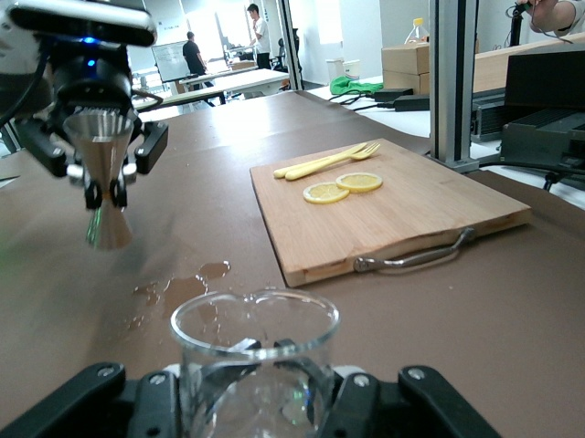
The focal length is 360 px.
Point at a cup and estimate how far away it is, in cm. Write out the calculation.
Location: (257, 378)
Edges: (181, 363), (329, 363)
Apparent size = 329 − 181 = 148 px
True size ≈ 4.6 cm
Distance from the camera = focal length × true size ÷ apparent size = 360 × 4.6 ÷ 148 = 11.2 cm
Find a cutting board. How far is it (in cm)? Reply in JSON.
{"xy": [423, 204], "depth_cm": 36.8}
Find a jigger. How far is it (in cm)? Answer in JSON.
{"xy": [98, 132], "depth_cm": 26.7}
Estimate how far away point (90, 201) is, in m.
0.294
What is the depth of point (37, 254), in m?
0.476
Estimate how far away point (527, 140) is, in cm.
43.2
